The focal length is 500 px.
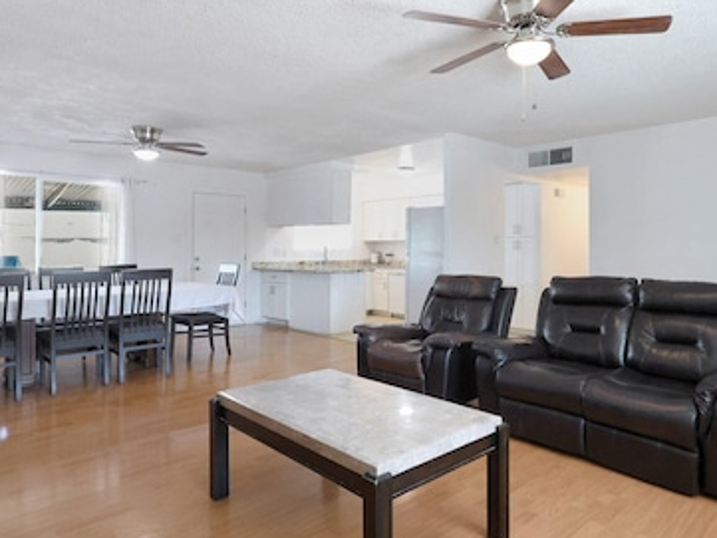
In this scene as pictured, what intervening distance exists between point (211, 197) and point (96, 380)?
12.1 feet

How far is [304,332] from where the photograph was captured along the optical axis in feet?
23.9

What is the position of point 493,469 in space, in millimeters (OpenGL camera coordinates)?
(560, -803, -2020)

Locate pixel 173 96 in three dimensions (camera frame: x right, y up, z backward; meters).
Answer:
(-1.43, 1.40, -4.24)

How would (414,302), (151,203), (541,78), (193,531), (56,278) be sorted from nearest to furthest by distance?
(193,531) → (541,78) → (56,278) → (414,302) → (151,203)

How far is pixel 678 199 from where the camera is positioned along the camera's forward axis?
176 inches

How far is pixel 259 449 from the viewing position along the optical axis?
3.11 meters

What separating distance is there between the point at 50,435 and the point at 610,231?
5018mm

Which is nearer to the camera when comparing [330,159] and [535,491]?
[535,491]

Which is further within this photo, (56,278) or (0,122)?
(0,122)

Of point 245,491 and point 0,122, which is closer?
point 245,491

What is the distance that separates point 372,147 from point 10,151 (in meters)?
4.15

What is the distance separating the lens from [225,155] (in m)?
6.91

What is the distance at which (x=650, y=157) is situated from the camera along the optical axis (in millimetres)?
4665

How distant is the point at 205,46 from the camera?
10.4ft

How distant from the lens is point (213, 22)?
2818 millimetres

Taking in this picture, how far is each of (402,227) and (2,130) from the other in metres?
5.21

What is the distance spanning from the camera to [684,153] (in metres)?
4.41

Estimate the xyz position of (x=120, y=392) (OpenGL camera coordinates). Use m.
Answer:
(-1.82, -0.95, -4.42)

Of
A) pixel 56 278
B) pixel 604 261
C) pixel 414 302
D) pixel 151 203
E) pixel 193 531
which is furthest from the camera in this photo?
pixel 151 203

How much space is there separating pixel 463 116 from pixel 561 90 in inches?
41.4

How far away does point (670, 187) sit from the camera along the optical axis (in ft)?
14.9

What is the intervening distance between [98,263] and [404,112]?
4797mm
